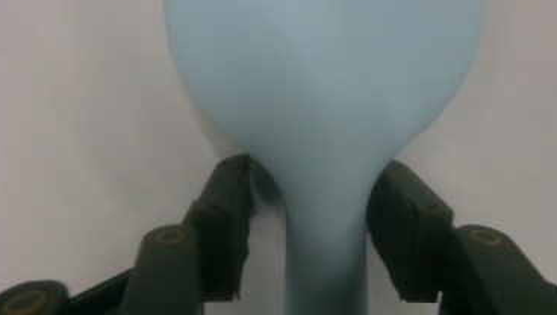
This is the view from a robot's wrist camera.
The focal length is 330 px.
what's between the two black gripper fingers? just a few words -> the narrow part of a light blue object
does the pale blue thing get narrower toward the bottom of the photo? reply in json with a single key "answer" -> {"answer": "yes"}
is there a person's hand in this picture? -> no, there's no hand in view, only black gripper fingers.
The point at [323, 67] closer than 6 inches to the lens? -> yes
